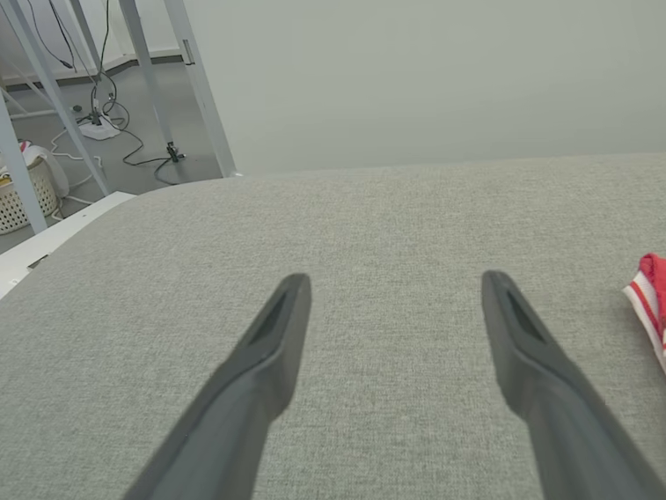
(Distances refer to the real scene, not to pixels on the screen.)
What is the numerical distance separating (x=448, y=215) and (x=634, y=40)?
1.180ft

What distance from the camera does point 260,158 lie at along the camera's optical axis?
64.9cm

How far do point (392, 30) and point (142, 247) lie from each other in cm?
35.8

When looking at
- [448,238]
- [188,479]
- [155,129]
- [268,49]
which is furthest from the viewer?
[155,129]

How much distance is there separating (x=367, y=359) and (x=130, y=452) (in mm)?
116

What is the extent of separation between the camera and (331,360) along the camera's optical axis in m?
0.220

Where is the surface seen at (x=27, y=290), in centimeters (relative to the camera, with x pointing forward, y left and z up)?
(33.6, 22.4, -3.0)

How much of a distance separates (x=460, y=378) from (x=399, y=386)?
0.029 m

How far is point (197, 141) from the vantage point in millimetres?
1551

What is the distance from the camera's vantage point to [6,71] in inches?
96.75

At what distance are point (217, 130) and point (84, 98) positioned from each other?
1.889 m

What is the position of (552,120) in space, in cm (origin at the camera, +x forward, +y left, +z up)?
(51.2, -27.5, 16.3)

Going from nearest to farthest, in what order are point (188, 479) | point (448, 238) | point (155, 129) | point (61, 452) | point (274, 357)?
point (188, 479) → point (274, 357) → point (61, 452) → point (448, 238) → point (155, 129)

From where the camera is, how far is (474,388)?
0.190 m

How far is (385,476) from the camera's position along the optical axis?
6.65 inches

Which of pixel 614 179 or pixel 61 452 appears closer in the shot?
pixel 61 452

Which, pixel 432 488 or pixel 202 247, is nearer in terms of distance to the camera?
pixel 432 488

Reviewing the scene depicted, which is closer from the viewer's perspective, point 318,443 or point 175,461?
point 175,461

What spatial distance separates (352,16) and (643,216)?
14.92 inches

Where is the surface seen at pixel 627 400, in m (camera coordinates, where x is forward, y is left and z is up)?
(0.170, -0.127, -0.065)

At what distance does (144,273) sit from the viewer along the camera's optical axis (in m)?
0.319

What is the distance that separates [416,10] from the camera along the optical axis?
1.539ft

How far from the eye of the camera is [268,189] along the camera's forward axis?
1.310 feet
